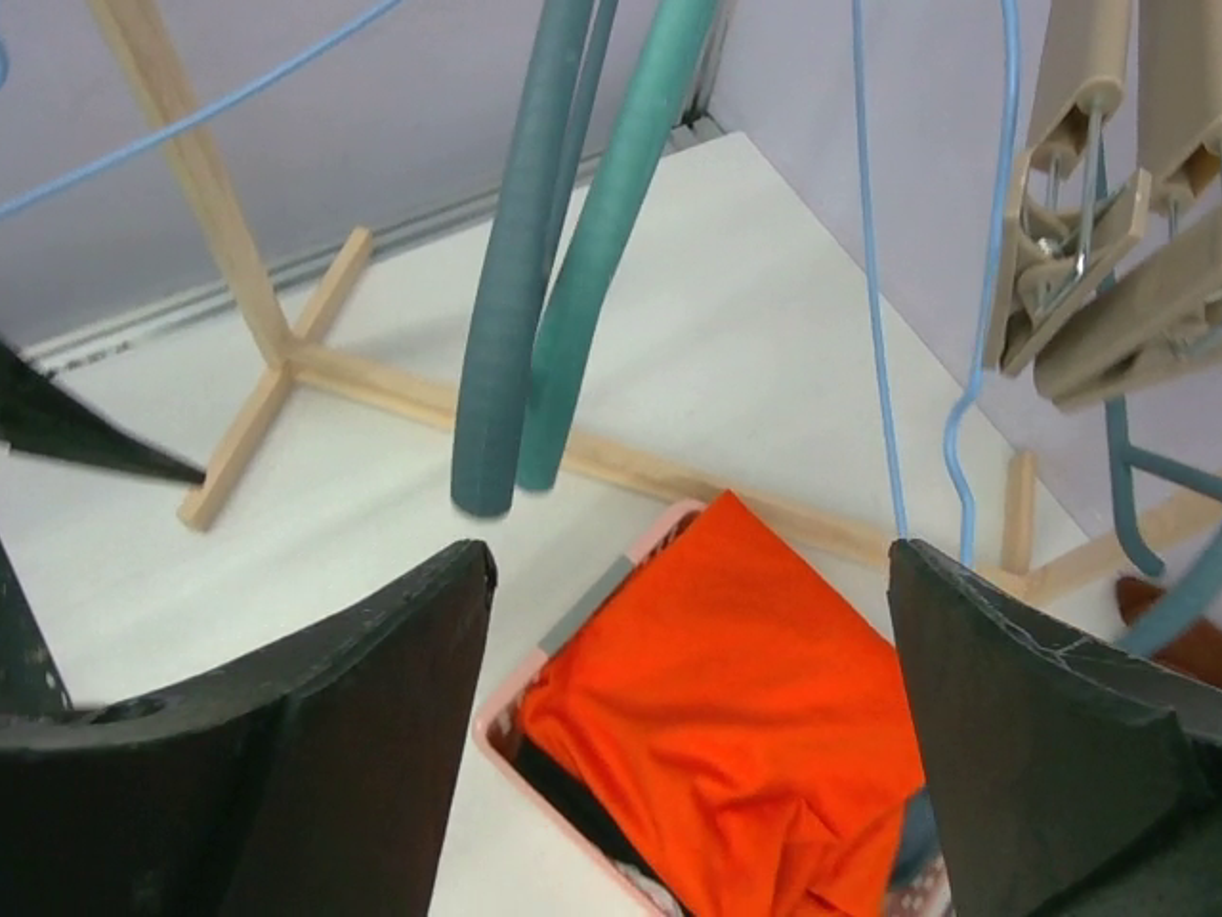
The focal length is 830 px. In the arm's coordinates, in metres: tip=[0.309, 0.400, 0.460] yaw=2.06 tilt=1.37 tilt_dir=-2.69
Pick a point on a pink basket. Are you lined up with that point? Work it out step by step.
Pink basket: pixel (495, 736)
Spot straight below the gripper: (548, 784)
Offset right in the picture ~ -0.032 m
Offset up in the picture ~ 0.026 m
Picture right, in the arm's axes = (cos(yaw), sin(yaw)) = (cos(2.06), sin(2.06)) = (-0.470, 0.883)
Picture up, in the arm's axes = (-sin(yaw), cos(yaw)) = (-0.883, -0.470)
Move = offset right * picture right + offset up * picture up = -0.032 * (-0.470, 0.883) + 0.026 * (-0.883, -0.470) = (-0.008, -0.040) m
New position = tip + move = (0.309, 0.400) + (-0.008, -0.040) = (0.301, 0.360) m
Length of the move = sqrt((-0.008)**2 + (-0.040)**2) = 0.041 m
Lined up (within 0.02 m)? 0.041 >= 0.02, so no
